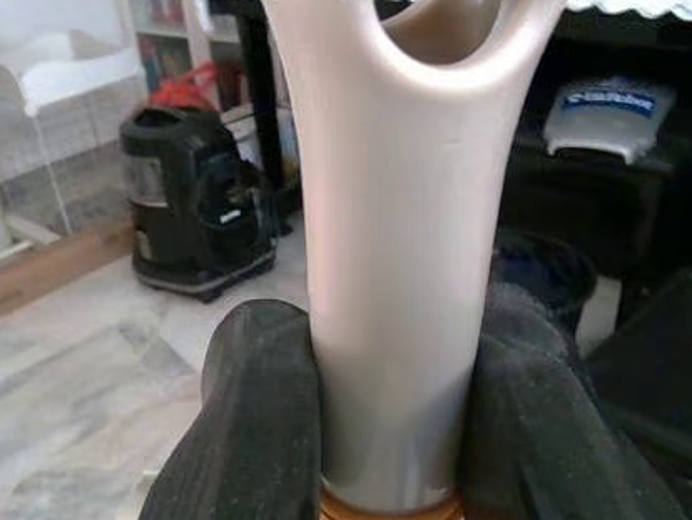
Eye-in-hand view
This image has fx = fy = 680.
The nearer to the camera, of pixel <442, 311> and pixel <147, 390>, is pixel <442, 311>.
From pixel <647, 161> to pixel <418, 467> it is 110.3 centimeters.
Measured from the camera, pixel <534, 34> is 7.6 centimeters away.
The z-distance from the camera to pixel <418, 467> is 8.6 centimeters.
